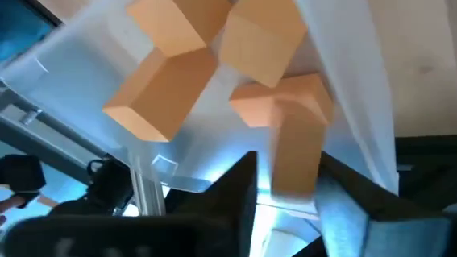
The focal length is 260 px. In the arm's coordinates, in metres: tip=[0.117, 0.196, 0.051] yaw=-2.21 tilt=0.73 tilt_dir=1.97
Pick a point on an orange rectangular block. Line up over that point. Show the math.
Orange rectangular block: at (292, 143)
Where the gripper would land: (315, 89)
Error right in the image ≈ 0.003 m
Error up in the image ≈ 0.018 m (measured in the arm's xy plane; from this camera angle, the point appears below the landing spot)
Image right, in the arm's axes = (cos(yaw), sin(yaw)) = (cos(-2.21), sin(-2.21)) = (-0.597, -0.803)
Image up, in the arm's axes = (-sin(yaw), cos(yaw)) = (0.803, -0.597)
Move = error right × image right + error up × image up = 0.003 × (-0.597, -0.803) + 0.018 × (0.803, -0.597) = (0.013, -0.013) m
Goal = tip + move = (0.117, 0.196) + (0.013, -0.013) = (0.130, 0.183) m
Length of the move = √(0.013² + (-0.013)²) = 0.018 m
Lined up before moving (within 0.02 m)? 0.018 < 0.02, so yes
